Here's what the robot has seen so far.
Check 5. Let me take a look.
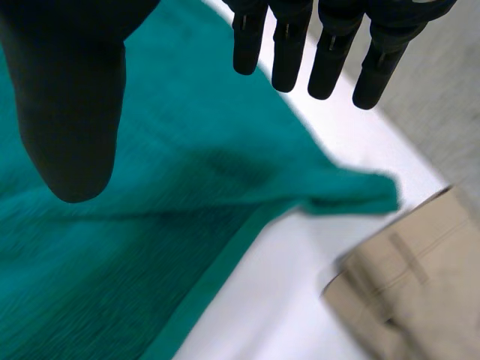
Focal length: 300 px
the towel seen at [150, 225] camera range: 21.6 cm.
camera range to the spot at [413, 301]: 22.2 cm.
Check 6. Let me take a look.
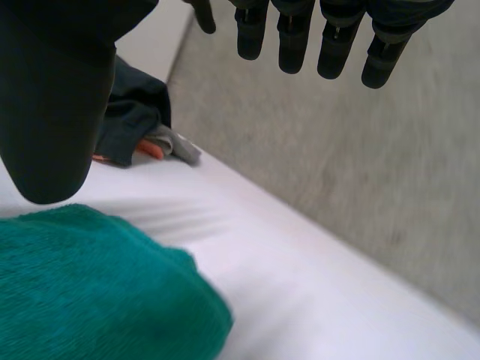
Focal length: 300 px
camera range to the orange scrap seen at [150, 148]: 59.6 cm.
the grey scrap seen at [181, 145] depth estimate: 62.7 cm.
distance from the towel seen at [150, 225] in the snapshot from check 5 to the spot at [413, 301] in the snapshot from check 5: 20.6 cm.
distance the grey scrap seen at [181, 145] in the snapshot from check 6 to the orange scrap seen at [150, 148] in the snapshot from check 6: 6.3 cm.
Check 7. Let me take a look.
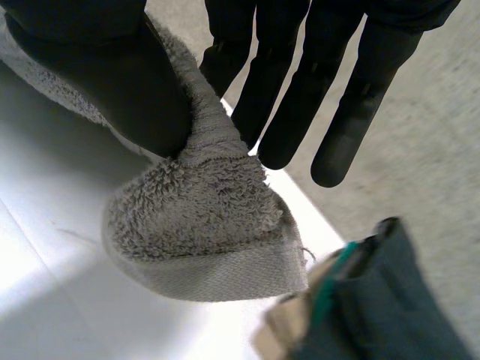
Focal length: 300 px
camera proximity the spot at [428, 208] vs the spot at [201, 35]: The spot at [428, 208].
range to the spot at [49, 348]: 19.1 cm.
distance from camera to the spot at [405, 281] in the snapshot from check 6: 59.0 cm.
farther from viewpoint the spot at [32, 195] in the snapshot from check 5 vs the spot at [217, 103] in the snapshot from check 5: The spot at [217, 103] in the snapshot from check 5.
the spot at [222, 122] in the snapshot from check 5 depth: 31.2 cm.
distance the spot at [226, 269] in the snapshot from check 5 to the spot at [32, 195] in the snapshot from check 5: 14.1 cm.
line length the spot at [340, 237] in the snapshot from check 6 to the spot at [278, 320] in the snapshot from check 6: 39.3 cm.
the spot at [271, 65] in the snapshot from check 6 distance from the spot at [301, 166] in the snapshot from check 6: 27.2 cm.
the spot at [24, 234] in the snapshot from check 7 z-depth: 22.4 cm.
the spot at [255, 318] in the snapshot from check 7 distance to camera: 32.9 cm.
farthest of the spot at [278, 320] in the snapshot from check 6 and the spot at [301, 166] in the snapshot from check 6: The spot at [301, 166] in the snapshot from check 6.
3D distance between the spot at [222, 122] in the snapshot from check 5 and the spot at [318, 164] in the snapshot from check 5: 12.9 cm.
